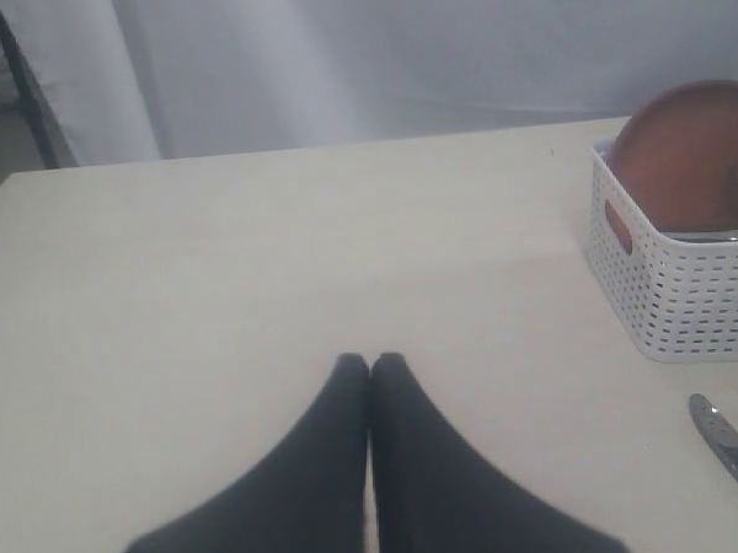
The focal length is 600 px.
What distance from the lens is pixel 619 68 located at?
72.9 cm

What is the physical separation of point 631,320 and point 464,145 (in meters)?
0.330

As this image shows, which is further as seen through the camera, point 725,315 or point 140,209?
point 140,209

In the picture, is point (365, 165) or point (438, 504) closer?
point (438, 504)

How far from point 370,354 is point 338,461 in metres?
0.340

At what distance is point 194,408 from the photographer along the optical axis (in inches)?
15.33

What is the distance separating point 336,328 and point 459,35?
1.405 feet

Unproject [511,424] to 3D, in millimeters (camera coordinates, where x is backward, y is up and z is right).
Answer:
(-359, -86, 83)

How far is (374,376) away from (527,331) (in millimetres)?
335

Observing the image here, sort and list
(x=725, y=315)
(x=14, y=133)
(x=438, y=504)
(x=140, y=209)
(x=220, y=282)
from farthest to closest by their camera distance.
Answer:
(x=14, y=133)
(x=140, y=209)
(x=220, y=282)
(x=725, y=315)
(x=438, y=504)

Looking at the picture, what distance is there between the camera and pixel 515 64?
28.45 inches

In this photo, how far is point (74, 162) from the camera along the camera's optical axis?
0.756m

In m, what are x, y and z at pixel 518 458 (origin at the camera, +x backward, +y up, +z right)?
(-0.340, -0.100, 0.082)

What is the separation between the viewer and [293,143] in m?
0.753

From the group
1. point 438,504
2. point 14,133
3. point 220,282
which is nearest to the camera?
point 438,504

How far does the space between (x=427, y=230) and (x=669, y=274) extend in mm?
225

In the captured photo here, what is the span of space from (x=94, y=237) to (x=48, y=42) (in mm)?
261

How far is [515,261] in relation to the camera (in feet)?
1.608

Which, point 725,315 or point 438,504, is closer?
point 438,504

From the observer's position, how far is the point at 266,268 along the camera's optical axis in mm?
510

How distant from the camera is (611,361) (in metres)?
0.392

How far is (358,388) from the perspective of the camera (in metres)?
0.100

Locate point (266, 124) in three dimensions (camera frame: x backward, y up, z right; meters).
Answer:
(-0.735, 0.186, -0.126)
